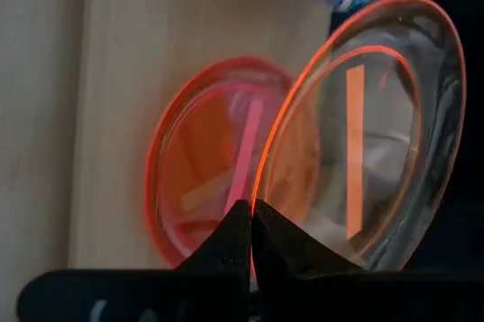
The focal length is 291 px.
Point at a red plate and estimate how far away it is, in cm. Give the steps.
Pixel: (198, 161)
Opposite edges: (165, 259), (242, 56)
Apparent size = √((242 − 165)² + (259 − 56)²) = 217 px
Real size ≈ 14.4 cm
Depth = focal length × real size / apparent size = 291 × 14.4 / 217 = 19.3 cm
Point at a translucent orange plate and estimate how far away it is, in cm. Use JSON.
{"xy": [359, 134], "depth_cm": 15.9}
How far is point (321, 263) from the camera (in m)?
0.061
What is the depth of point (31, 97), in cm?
16.4
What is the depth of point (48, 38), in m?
0.165
